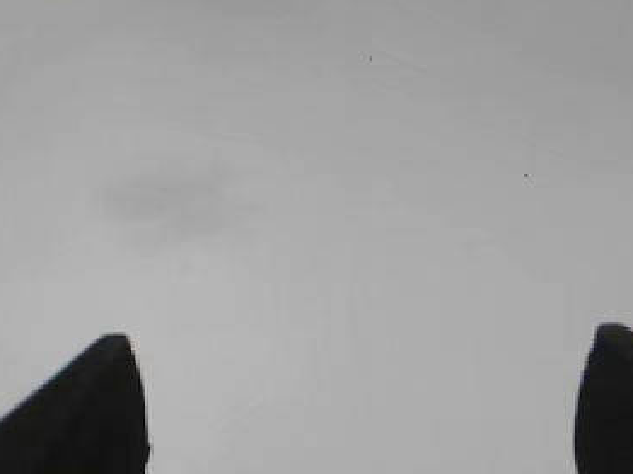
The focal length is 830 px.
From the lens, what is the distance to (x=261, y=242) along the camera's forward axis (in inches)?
13.96

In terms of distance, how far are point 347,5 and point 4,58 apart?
0.159 metres

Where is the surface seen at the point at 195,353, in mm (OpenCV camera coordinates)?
(-48, 46, 338)

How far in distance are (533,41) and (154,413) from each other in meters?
0.236

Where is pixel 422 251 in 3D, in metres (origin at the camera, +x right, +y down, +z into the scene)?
(0.045, 0.006, 0.351)

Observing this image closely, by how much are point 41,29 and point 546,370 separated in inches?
10.76

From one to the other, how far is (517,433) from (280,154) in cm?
15.5

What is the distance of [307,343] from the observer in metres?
0.337

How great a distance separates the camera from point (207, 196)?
1.193 feet

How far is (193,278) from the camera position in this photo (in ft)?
1.147

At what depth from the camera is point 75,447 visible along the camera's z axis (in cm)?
9.7

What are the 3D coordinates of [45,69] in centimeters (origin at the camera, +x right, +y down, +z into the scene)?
(-12.2, -7.6, 39.0)

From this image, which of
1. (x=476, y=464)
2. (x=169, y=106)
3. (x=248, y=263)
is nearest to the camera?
(x=476, y=464)

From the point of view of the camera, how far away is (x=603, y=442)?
0.109 metres

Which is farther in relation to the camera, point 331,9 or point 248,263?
point 331,9

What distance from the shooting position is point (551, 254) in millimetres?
348

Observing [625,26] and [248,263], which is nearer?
[248,263]

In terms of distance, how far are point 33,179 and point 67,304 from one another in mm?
60

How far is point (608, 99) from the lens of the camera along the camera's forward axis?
0.375m

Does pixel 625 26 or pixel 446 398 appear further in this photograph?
pixel 625 26

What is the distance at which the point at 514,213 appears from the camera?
355 mm

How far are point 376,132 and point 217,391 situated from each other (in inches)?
5.19

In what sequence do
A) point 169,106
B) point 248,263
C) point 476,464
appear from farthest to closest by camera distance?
1. point 169,106
2. point 248,263
3. point 476,464
